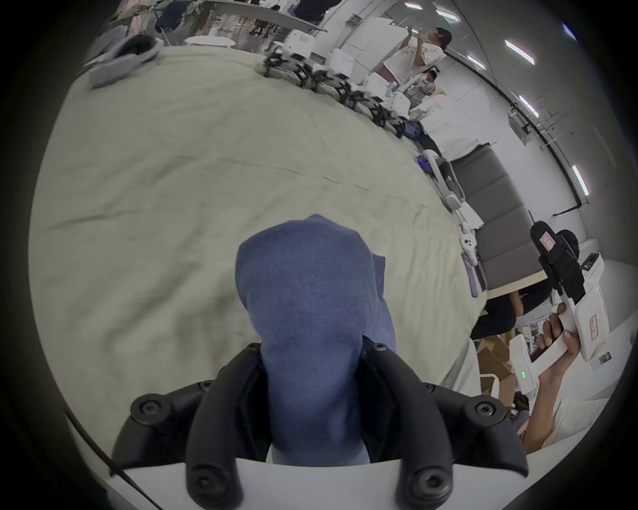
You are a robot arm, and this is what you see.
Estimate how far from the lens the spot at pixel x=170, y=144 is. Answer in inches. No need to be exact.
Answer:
approx. 6 inches
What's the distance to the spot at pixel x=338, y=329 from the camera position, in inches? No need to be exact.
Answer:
approx. 3 inches
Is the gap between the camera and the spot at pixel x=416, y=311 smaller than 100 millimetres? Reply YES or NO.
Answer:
NO
